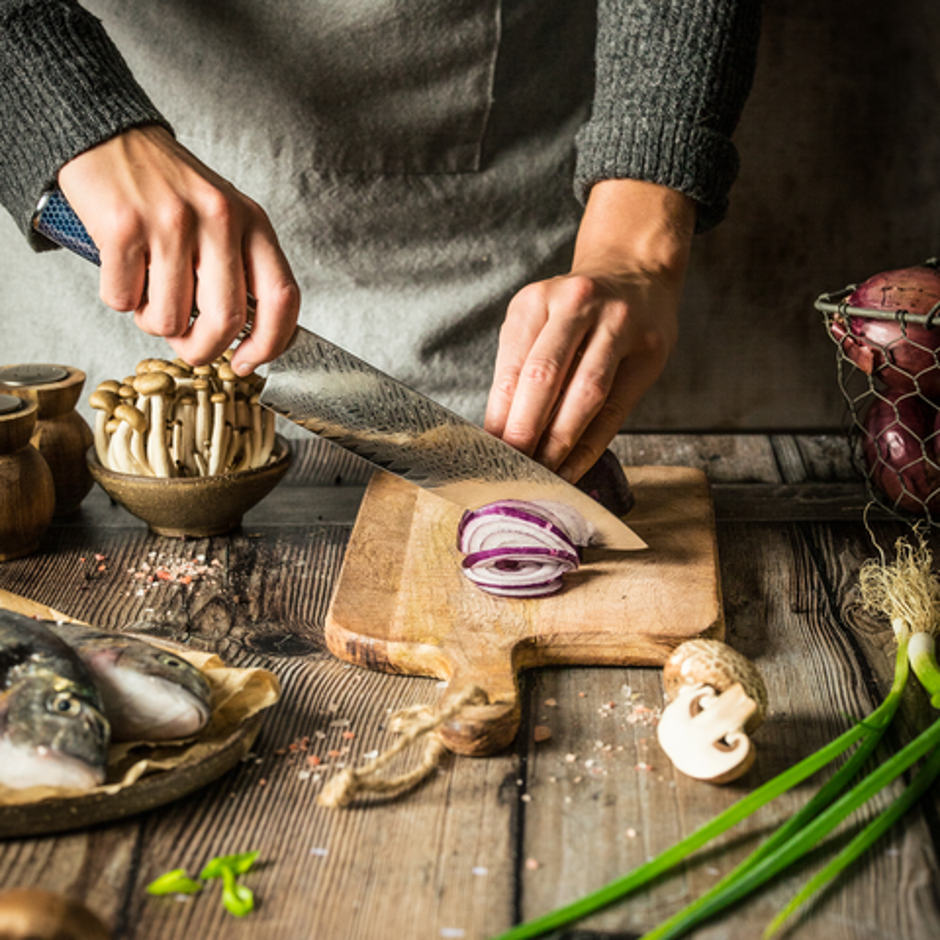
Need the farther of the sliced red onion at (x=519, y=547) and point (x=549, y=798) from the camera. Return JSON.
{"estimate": "sliced red onion at (x=519, y=547)"}
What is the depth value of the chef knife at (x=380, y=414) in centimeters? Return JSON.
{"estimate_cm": 79.4}
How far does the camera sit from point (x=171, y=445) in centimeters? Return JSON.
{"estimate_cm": 85.5}
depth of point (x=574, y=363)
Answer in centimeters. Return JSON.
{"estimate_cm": 81.0}
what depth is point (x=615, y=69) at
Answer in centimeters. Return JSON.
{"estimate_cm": 89.6}
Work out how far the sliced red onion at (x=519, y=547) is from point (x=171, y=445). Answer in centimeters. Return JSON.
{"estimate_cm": 20.5}
